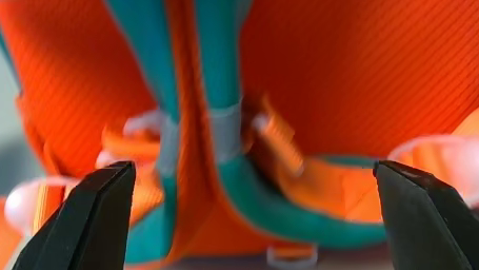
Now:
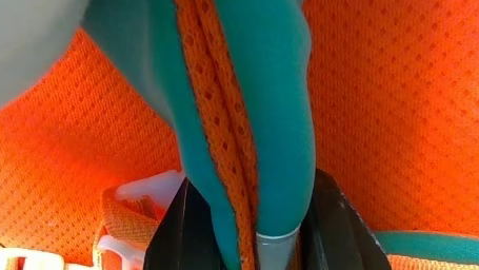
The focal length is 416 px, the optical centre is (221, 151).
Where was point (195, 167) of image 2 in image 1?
moved
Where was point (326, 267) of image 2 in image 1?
on the gripper
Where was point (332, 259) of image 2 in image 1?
on the gripper
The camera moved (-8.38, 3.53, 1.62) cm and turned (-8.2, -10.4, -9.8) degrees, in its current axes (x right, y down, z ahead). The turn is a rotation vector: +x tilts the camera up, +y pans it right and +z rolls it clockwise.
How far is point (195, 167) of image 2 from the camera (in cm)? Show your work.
Same point in image 1: it moved, so can't triangulate
Estimated depth ≈ 7.8 cm
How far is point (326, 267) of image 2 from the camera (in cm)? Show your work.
Same point in image 1: it moves with the camera, so can't triangulate
Estimated depth ≈ 7.9 cm
